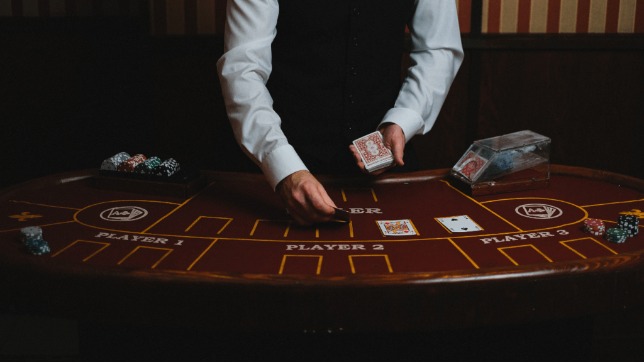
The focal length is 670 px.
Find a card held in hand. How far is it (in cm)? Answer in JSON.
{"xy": [373, 151], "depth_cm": 155.3}
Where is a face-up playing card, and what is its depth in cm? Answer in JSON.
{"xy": [459, 224], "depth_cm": 137.8}
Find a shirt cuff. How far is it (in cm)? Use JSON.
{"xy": [282, 164], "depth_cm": 144.5}
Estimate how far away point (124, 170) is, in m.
1.637
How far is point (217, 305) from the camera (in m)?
1.135
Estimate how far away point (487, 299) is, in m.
1.146
